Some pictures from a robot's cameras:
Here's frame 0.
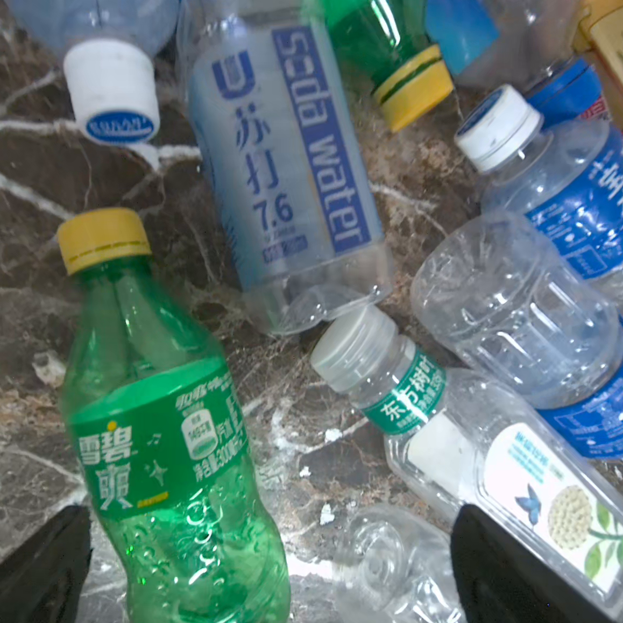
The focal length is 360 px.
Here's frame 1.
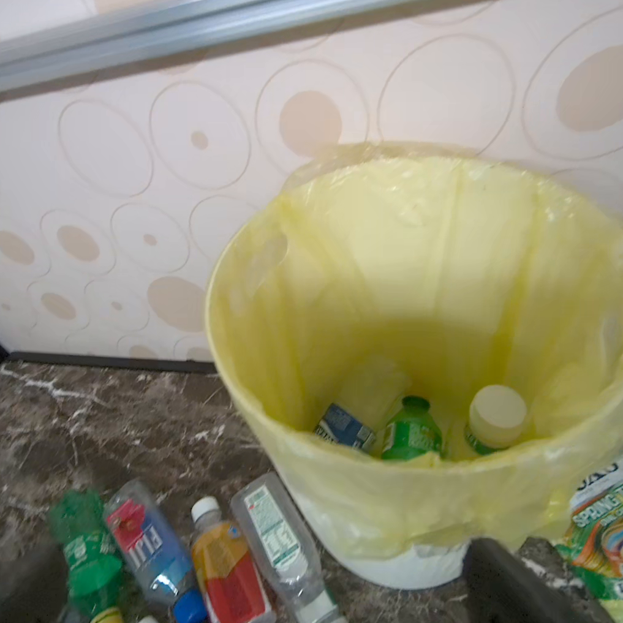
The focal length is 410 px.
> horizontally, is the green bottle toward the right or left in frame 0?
left
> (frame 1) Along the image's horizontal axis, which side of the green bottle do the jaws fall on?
left
